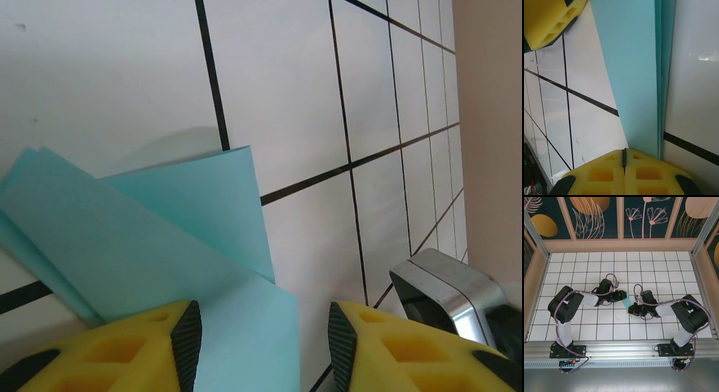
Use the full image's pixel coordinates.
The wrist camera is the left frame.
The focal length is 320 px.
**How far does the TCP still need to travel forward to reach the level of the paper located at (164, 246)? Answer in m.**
0.011 m

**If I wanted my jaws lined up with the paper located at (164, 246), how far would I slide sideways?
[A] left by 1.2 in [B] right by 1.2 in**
[A]

